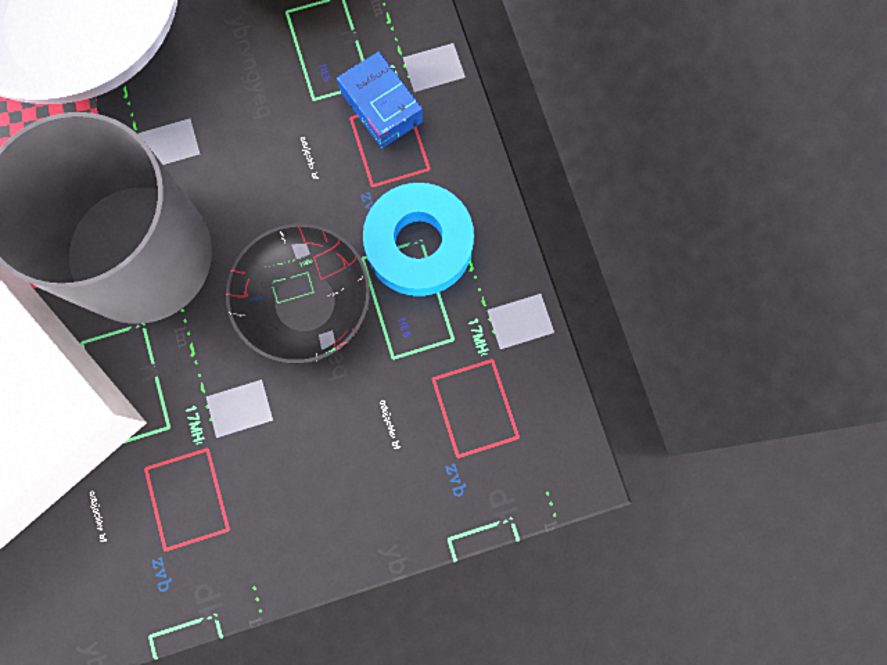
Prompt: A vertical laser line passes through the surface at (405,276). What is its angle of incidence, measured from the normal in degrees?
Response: 0

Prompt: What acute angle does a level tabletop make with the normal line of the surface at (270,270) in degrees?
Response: 56

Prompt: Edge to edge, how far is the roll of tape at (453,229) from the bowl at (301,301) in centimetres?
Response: 0.6

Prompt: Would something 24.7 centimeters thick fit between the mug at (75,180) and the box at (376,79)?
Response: no

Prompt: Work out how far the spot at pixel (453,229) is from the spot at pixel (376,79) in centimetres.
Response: 11.6

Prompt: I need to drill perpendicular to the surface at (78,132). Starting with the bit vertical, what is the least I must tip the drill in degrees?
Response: 89

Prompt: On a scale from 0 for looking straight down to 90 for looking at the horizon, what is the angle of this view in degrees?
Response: 11

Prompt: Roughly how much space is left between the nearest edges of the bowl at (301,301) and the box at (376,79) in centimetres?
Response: 7.4

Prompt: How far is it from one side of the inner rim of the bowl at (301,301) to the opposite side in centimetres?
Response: 8.5

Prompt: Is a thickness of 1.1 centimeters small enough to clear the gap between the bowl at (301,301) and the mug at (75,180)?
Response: yes

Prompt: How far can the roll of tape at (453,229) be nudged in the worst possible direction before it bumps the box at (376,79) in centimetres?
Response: 3.7

